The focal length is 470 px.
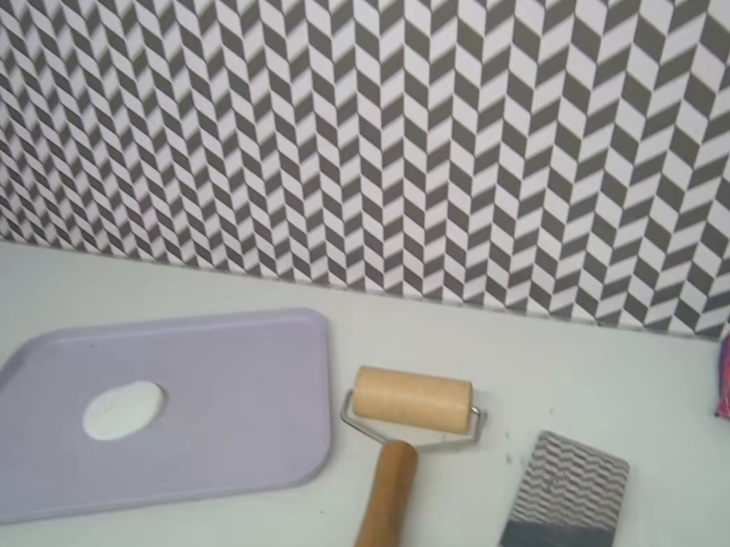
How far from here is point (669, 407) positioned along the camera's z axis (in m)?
0.426

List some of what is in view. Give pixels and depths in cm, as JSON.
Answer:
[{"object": "metal spatula", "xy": [561, 510], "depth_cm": 31.1}, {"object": "wooden roller", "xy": [413, 407], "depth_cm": 35.9}]

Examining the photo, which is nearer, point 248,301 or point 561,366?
point 561,366

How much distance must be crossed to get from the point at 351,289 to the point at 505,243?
0.616ft

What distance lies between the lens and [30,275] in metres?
0.614

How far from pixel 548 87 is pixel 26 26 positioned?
0.577m

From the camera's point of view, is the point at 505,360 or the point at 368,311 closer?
the point at 505,360

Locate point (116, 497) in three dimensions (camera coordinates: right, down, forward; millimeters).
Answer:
(-181, 153, 324)

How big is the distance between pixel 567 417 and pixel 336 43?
1.268ft

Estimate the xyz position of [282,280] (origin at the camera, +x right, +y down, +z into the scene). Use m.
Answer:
(-0.107, 0.011, 0.607)

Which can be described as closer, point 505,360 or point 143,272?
point 505,360

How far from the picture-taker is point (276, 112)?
0.516 m

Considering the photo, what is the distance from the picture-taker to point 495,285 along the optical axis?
21.20 inches

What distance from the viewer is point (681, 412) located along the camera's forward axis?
0.421 m

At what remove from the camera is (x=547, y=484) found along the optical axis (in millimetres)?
327

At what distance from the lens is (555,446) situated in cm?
35.4

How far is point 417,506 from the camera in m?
0.326

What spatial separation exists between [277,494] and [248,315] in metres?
0.233
